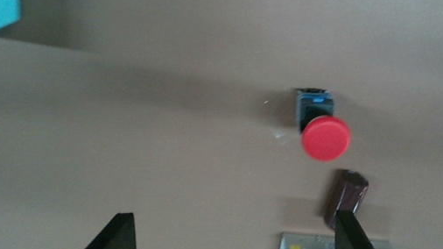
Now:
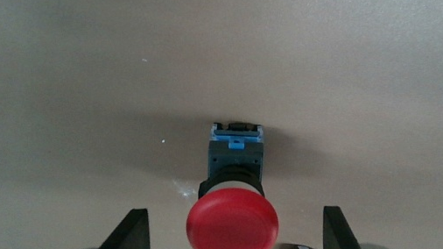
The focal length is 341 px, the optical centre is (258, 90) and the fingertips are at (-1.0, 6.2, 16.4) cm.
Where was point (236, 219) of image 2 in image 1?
[330, 131]
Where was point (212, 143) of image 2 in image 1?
[303, 99]
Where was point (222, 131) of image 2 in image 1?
[306, 93]
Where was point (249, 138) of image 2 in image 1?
[323, 96]
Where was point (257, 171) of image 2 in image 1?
[331, 114]
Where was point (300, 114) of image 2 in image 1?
[350, 82]
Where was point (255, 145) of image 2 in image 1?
[328, 100]
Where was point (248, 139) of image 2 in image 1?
[323, 97]
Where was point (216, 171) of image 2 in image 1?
[309, 114]
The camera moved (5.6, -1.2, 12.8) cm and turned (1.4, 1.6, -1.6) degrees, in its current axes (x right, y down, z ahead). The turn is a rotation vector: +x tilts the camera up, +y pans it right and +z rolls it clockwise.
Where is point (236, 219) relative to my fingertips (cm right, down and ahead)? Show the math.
Same point in image 1: (330, 131)
Lens distortion: small
Without the rotation = (330, 131) rotated by (-1.4, -1.6, 1.6) degrees = (319, 141)
Shift in x = 319 - 236 = 83 px
Pixels from centre = 319 - 258 = 61 px
Depth = (focal length · move right - pixels from centre · move ahead) / shift = (341 · 5.6 - 61 · 12.8) / 83 = (1909.6 - 780.8) / 83 = 1128.8 / 83 = 13.6 cm
Right of the camera = (x - centre x) · depth / focal length = (236 - 258) · 13.6 / 341 = -0.9 cm
Down from the camera = (y - centre y) · depth / focal length = (219 - 90) · 13.6 / 341 = 5.1 cm
Offset = (right, down, depth) - fingertips = (-0.9, 5.1, 13.6) - (-1.0, 6.2, 16.4) = (0.1, -1.1, -2.8) cm
Between the fingers? maybe
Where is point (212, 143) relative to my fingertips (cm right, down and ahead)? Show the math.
Same point in image 1: (303, 99)
Lens distortion: small
Without the rotation = (303, 99) rotated by (-1.4, -1.6, 1.6) degrees = (293, 108)
Shift in x = 293 - 212 = 81 px
Pixels from centre = 293 - 258 = 35 px
Depth = (focal length · move right - pixels from centre · move ahead) / shift = (341 · 5.6 - 35 · 12.8) / 81 = (1909.6 - 448) / 81 = 1461.6 / 81 = 18.0 cm
Right of the camera = (x - centre x) · depth / focal length = (212 - 258) · 18.0 / 341 = -2.4 cm
Down from the camera = (y - centre y) · depth / focal length = (143 - 90) · 18.0 / 341 = 2.8 cm
Offset = (right, down, depth) - fingertips = (-2.4, 2.8, 18.0) - (-1.0, 6.2, 16.4) = (-1.4, -3.4, 1.6) cm
Between the fingers? no
